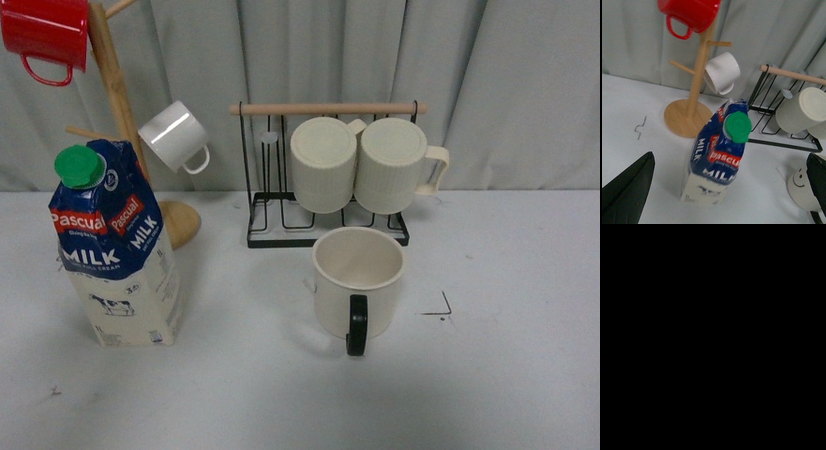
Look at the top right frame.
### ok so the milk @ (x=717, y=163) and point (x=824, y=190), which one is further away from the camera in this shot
The milk @ (x=717, y=163)

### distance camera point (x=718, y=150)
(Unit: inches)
Approximately 8.3 inches

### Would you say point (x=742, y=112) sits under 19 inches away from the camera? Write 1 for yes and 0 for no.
1

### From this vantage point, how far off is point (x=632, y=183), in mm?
Approximately 74 millimetres

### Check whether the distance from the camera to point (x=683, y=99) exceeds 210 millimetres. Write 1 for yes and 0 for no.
1

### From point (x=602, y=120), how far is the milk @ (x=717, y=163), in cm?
Approximately 32.2 centimetres

